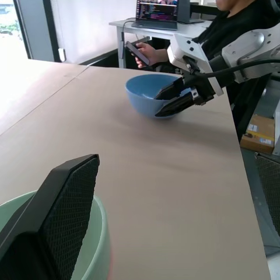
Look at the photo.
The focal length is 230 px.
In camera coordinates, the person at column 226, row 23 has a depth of 0.88 metres.
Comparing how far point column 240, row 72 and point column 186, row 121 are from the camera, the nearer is point column 240, row 72.
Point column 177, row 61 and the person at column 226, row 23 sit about 0.73 metres from each other.
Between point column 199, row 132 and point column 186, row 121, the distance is 0.04 metres.
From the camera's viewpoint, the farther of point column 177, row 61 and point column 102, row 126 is point column 102, row 126.
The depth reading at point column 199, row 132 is 0.39 metres.
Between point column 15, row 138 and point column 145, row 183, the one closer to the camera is point column 145, row 183.
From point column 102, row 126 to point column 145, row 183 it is 0.16 metres.
